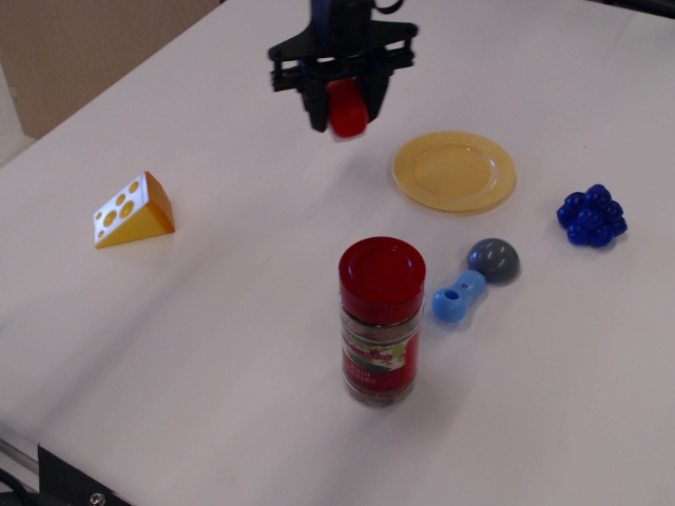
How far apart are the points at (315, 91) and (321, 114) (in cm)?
2.5
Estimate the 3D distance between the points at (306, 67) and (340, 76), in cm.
2.8
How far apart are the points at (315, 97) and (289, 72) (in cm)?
2.4
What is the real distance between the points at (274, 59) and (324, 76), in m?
0.040
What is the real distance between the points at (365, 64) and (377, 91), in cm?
2.1
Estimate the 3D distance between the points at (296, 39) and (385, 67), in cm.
6.3
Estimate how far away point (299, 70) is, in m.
0.438
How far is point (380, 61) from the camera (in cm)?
44.0
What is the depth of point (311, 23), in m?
0.436
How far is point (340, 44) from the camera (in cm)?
41.3
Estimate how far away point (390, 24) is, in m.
0.438
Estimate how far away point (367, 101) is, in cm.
47.2
